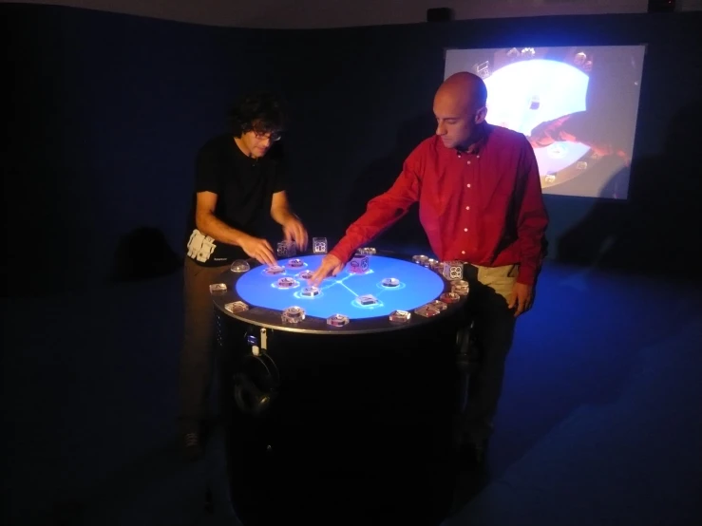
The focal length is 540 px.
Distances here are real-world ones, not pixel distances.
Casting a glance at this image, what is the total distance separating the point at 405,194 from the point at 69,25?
11.0 feet

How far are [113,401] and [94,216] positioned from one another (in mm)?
2193

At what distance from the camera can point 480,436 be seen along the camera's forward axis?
2285 millimetres

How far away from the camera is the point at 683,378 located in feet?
10.1

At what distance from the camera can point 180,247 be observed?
5047 mm

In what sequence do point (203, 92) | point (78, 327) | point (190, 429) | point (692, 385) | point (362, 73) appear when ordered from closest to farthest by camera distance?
point (190, 429) → point (692, 385) → point (78, 327) → point (203, 92) → point (362, 73)

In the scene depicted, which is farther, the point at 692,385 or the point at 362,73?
the point at 362,73

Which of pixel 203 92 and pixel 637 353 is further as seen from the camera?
pixel 203 92

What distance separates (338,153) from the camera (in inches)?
246

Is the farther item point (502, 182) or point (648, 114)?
point (648, 114)

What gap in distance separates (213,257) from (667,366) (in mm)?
2748

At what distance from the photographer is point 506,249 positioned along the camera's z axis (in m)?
2.16

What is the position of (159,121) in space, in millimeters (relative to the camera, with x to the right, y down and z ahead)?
(-1682, -1245, 4723)

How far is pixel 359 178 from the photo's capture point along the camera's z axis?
6.26 metres

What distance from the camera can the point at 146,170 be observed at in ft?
15.4

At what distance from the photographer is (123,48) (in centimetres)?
439

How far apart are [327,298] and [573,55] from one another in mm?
4629

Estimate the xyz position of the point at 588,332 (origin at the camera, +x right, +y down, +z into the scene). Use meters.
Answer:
(1.64, 0.48, 3.72)

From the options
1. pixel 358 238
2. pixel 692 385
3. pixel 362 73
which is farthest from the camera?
pixel 362 73

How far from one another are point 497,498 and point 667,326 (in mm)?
2470

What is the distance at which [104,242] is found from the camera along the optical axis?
4.55 meters

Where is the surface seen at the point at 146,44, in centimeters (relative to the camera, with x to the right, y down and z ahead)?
(-171, -183, 452)

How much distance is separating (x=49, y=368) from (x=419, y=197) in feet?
7.74
